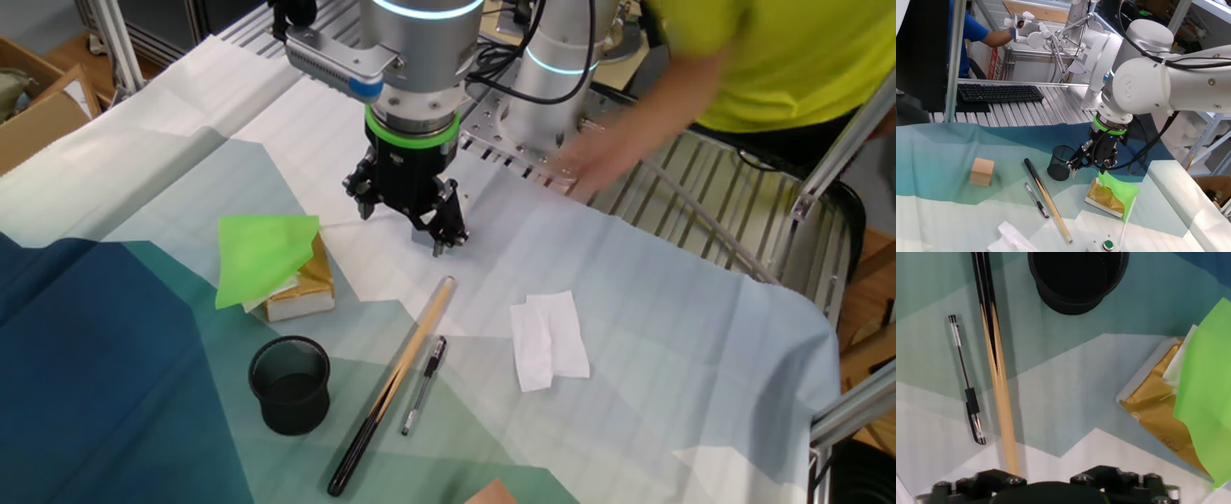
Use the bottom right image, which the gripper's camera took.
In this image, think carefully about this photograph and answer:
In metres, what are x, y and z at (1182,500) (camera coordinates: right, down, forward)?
(0.136, 0.141, 0.455)

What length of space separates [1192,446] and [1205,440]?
2.8cm

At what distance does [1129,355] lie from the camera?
17.65 inches

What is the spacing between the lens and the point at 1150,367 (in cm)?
42.3

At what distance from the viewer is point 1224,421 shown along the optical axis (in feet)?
1.283

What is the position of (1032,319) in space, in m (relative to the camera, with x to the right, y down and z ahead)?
(-0.035, -0.068, 0.443)

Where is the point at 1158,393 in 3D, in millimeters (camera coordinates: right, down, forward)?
(95, 16, 394)

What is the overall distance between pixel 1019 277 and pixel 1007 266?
1.9 cm

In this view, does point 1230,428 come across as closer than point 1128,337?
Yes

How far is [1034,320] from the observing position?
44.3cm

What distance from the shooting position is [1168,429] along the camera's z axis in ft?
1.325

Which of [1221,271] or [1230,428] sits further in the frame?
[1221,271]

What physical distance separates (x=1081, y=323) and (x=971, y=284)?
133 mm

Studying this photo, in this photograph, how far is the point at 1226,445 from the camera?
390mm

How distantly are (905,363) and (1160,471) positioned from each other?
12.48 inches

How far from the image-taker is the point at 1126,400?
1.340 feet

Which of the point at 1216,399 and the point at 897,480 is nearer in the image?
the point at 1216,399

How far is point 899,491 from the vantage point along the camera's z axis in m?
0.440

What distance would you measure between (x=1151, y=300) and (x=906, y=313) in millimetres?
279

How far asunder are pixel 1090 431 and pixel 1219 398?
0.142m

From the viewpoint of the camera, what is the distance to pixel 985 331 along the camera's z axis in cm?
43.0
